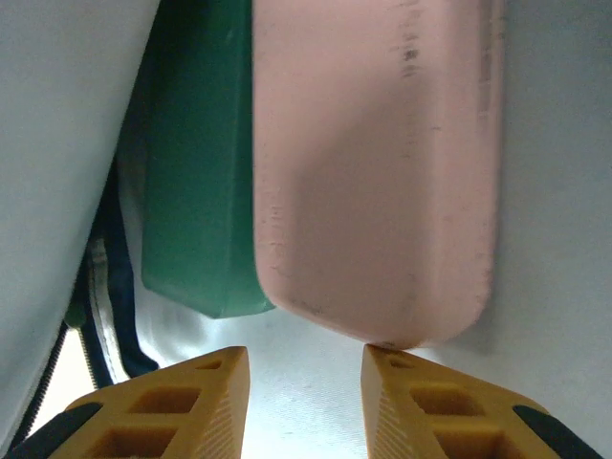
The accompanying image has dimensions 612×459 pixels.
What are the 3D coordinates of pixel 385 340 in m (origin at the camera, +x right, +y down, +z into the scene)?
(0.018, 0.024, 0.081)

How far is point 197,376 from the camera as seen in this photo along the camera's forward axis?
0.074 metres

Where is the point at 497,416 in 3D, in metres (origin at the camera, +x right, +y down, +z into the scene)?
(0.031, 0.031, 0.061)

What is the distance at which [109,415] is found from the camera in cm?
6.1

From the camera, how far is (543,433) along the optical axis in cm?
5.6

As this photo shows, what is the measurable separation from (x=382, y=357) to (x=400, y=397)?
0.016 m

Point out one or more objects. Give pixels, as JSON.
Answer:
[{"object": "pink case", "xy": [382, 172]}]

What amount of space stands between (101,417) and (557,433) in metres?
0.071

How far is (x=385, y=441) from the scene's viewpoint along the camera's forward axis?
0.070m

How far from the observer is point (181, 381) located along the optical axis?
0.238ft

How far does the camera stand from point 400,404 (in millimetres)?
64

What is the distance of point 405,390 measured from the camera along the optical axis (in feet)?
0.226

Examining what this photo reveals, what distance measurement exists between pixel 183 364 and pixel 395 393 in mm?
44

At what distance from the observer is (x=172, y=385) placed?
2.84 inches

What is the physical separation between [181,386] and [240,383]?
15mm
